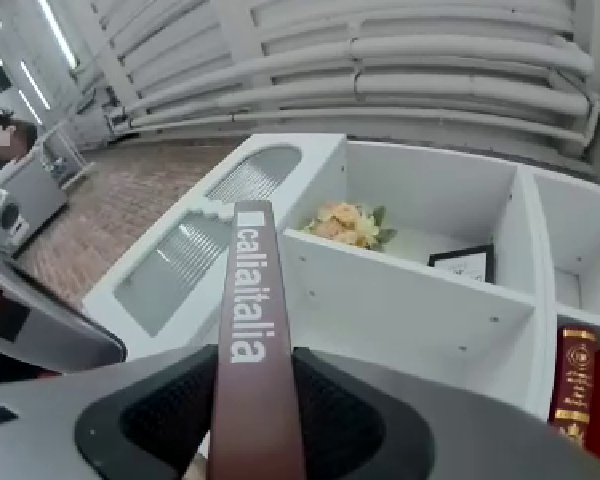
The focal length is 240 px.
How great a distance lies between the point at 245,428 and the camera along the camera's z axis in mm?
82

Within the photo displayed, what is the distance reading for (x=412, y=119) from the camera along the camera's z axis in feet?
3.266

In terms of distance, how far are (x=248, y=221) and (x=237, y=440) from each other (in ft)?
0.376

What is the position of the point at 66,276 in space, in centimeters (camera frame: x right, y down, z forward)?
(-120.6, 20.0, 91.4)

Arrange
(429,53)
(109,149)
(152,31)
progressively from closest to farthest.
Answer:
1. (429,53)
2. (152,31)
3. (109,149)

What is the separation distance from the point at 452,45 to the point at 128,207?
5.510 ft

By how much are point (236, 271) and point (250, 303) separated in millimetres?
20

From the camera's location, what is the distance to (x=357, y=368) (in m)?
0.091

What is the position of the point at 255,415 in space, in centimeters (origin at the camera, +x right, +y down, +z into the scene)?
(-1.6, 7.2, 8.6)

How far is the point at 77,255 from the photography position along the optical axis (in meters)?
0.993

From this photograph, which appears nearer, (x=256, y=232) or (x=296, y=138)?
(x=256, y=232)

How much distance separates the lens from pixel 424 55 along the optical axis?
778mm

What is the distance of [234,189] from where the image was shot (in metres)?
0.462

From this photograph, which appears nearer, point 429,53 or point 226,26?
point 429,53

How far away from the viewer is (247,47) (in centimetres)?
99.2

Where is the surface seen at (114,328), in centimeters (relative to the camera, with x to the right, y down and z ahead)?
(-29.8, 15.0, 31.3)

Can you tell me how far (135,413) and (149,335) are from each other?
12.20 inches

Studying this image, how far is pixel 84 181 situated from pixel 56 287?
4.344 feet

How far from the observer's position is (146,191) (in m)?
1.179

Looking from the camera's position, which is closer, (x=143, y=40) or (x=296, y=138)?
(x=296, y=138)

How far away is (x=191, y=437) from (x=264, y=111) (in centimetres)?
148.4

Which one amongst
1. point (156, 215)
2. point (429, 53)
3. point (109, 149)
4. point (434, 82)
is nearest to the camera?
point (429, 53)

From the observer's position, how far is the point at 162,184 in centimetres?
116.9
